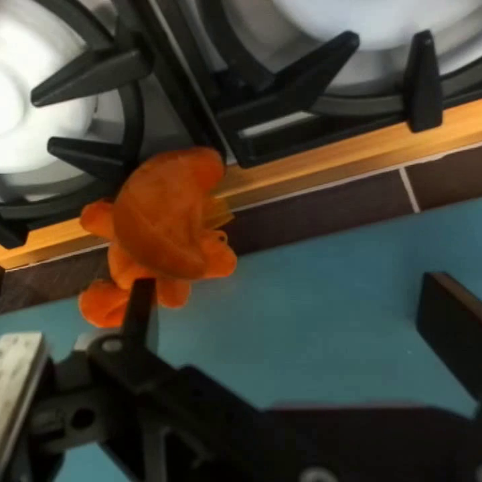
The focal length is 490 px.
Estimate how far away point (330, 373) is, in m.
0.161
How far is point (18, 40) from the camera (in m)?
0.144
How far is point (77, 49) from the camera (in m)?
0.146
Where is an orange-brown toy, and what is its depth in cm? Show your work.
Location: (164, 216)
Edge pixels: (139, 167), (162, 305)
Size in the image = √((162 − 139)² + (305 − 167)²) = 140 px
Real size ≈ 5.0 cm
Distance from the camera = focal length × real size / size in the image = 490 × 5.0 / 140 = 17.5 cm
